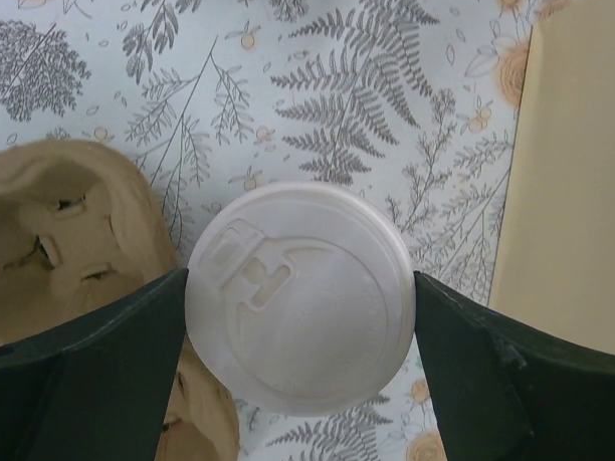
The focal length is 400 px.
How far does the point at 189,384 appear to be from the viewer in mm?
209

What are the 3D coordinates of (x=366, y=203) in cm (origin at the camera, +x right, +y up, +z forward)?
(2.1, 0.9, 13.9)

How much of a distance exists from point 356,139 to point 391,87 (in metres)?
0.040

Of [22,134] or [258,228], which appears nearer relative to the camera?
[258,228]

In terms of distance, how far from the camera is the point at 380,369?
0.455 ft

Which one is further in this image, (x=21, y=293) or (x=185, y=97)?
(x=185, y=97)

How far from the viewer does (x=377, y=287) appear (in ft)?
0.447

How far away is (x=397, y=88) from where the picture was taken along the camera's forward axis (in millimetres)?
259

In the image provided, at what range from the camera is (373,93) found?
0.258 meters

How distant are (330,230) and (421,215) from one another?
15.8 cm

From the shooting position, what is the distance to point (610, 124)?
0.661ft

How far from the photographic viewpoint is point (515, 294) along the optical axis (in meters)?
0.264

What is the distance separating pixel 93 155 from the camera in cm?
18.2

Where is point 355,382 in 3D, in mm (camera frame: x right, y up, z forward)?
(17, -54, 139)

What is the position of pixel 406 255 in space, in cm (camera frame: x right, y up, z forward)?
(3.5, -0.9, 13.9)

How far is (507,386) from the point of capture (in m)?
0.079

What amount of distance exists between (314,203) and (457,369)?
0.067m

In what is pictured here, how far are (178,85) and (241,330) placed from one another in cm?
17.1

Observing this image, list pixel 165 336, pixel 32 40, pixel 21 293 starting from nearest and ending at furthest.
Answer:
pixel 165 336, pixel 21 293, pixel 32 40

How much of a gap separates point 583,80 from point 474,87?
0.062 metres

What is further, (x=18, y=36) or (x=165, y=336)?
(x=18, y=36)

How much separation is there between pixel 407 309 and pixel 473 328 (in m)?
0.043

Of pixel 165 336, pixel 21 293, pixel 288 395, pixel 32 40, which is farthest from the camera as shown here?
pixel 32 40
